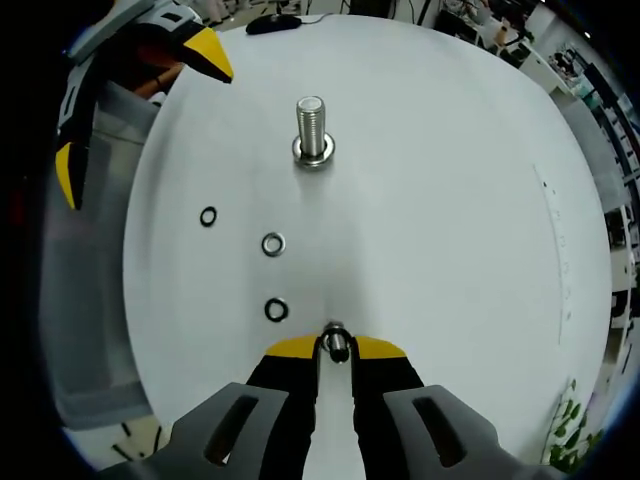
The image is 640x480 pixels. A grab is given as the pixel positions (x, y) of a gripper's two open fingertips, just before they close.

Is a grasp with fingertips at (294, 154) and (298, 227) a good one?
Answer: No

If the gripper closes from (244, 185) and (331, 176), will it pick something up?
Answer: No

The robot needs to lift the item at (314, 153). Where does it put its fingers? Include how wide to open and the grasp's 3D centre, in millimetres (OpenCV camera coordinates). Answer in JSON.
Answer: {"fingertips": [[284, 134], [338, 133]], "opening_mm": 41, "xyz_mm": [-12, -84, 143]}

